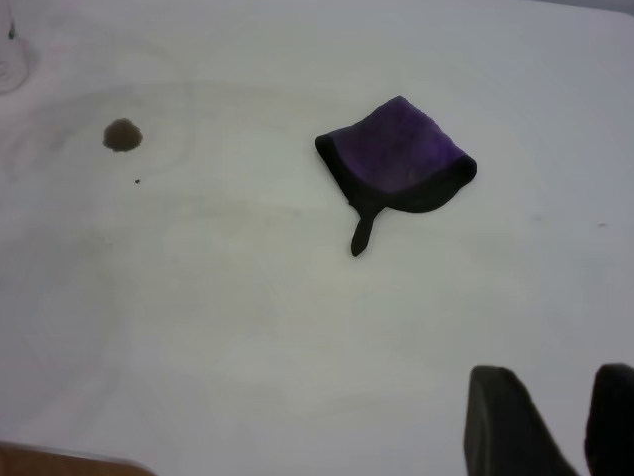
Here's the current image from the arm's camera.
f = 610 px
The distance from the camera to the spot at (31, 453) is 43.9 cm.
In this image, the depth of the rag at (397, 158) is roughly 57.7 cm.
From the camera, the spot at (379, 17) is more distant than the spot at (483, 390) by 58.9 cm.
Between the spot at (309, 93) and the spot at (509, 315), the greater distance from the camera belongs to the spot at (309, 93).
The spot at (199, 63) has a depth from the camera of 64.8 cm.
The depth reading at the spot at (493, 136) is 61.4 cm.
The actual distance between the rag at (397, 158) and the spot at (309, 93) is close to 12.6 cm.
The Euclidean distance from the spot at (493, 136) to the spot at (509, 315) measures 19.6 cm.
